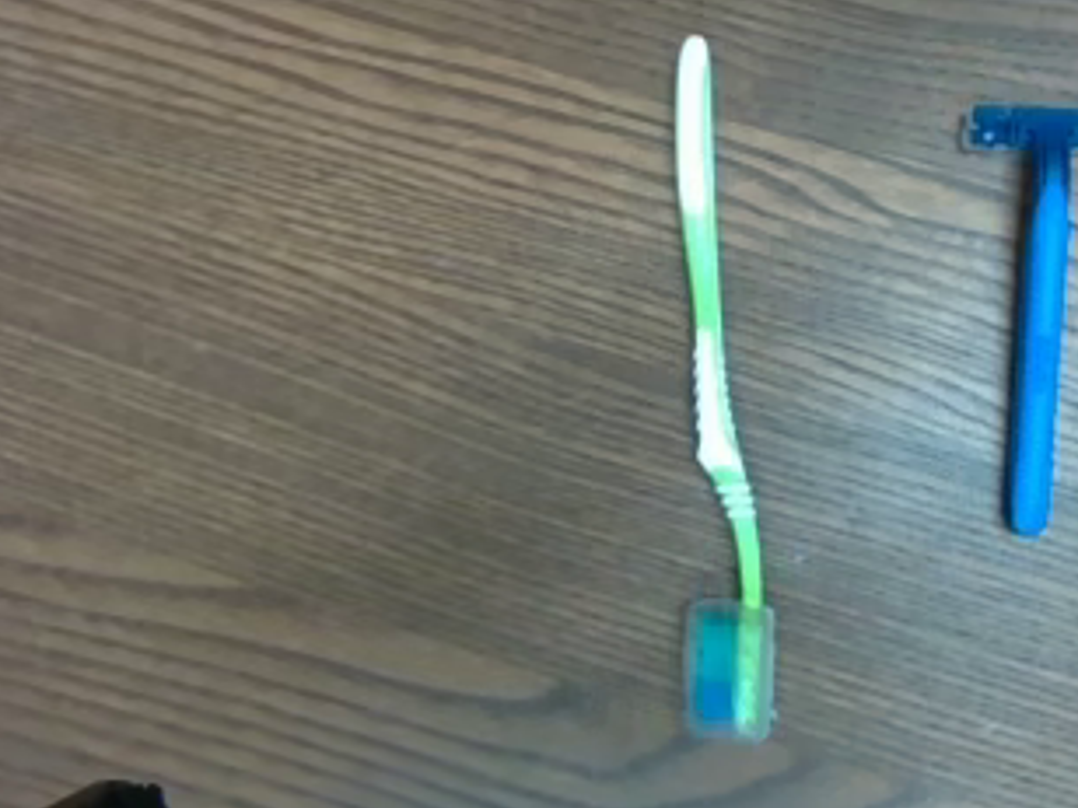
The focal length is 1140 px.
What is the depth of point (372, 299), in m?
0.319
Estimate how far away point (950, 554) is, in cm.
31.1
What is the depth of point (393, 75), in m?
0.319
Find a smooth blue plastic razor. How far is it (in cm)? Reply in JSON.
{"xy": [1048, 131], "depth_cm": 29.9}
